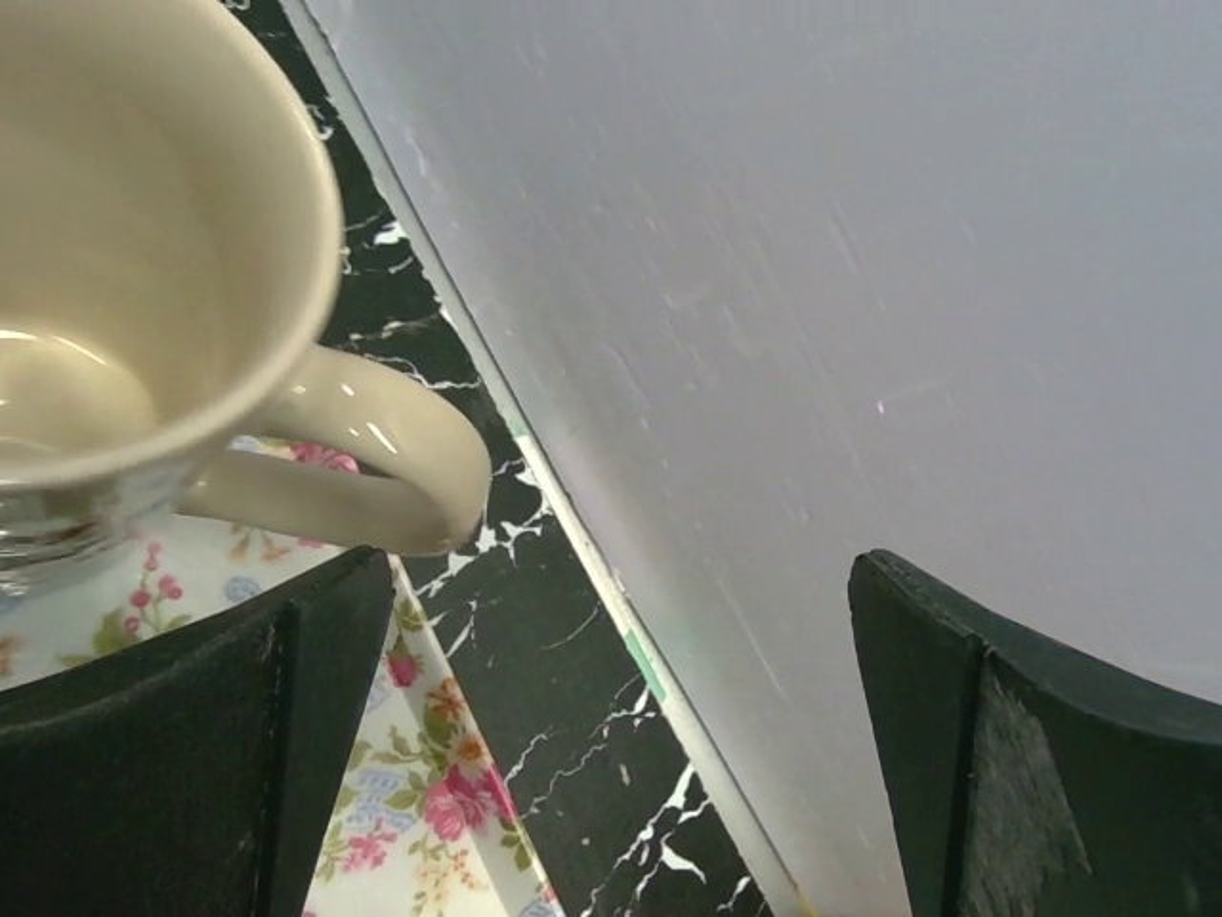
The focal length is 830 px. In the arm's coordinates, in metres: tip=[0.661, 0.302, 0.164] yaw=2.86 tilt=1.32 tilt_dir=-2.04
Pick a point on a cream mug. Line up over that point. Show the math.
Cream mug: at (125, 134)
Where the gripper would land: (370, 665)
Offset right in the picture ≈ -0.088 m
Offset up in the picture ≈ 0.073 m
Picture right, in the arm's axes = (cos(yaw), sin(yaw)) = (cos(2.86), sin(2.86)) = (-0.961, 0.278)
Picture up, in the arm's axes = (-sin(yaw), cos(yaw)) = (-0.278, -0.961)
Move = offset right × picture right + offset up × picture up = -0.088 × (-0.961, 0.278) + 0.073 × (-0.278, -0.961) = (0.064, -0.095) m
Goal = tip + move = (0.661, 0.302) + (0.064, -0.095) = (0.725, 0.207) m
Length of the move = √(0.064² + (-0.095)²) = 0.115 m
Lined up before moving (within 0.02 m)? 0.115 ≥ 0.02, so no
